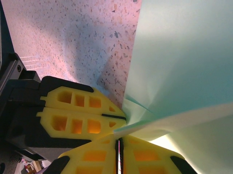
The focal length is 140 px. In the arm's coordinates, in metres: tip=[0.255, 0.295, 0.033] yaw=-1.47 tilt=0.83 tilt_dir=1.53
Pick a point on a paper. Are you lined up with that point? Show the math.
Paper: pixel (182, 54)
Going straight down, the gripper lands at: (137, 128)
Error right in the image ≈ 0.022 m
Error up in the image ≈ 0.055 m
Image right, in the arm's axes = (cos(yaw), sin(yaw)) = (cos(-1.47), sin(-1.47)) = (0.101, -0.995)
Image up, in the arm's axes = (-sin(yaw), cos(yaw)) = (0.995, 0.101)
Move = error right · image right + error up · image up = 0.022 · (0.101, -0.995) + 0.055 · (0.995, 0.101) = (0.057, -0.016) m
Target = tip + move = (0.255, 0.295) + (0.057, -0.016) = (0.312, 0.279) m
Distance to move = √(0.057² + (-0.016)²) = 0.059 m
Lined up (within 0.02 m)? 0.059 ≥ 0.02, so no
